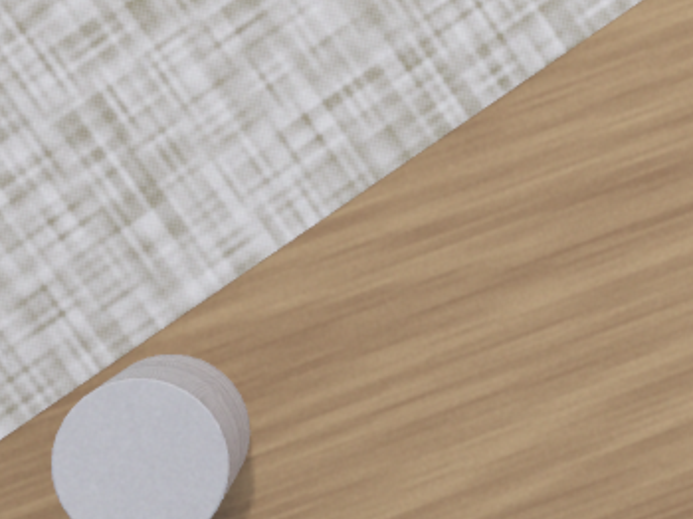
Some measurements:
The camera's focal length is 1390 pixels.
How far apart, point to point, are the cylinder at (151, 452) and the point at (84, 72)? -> My estimate is 8.1 cm.
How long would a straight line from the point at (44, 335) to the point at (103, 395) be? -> Around 4.0 cm, point to point.
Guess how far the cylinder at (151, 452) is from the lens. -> Looks like 25.6 cm.
